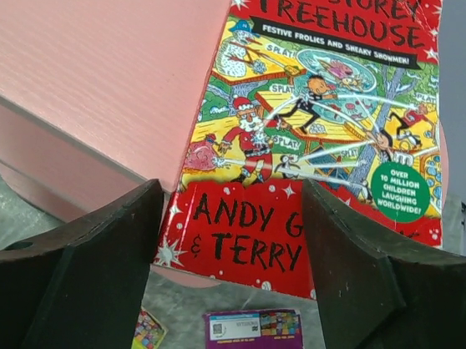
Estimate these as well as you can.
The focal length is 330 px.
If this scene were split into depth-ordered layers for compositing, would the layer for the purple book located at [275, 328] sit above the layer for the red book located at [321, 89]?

No.

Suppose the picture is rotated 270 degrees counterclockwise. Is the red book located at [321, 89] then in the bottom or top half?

Bottom.

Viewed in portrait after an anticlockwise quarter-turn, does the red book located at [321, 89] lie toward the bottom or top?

Top.

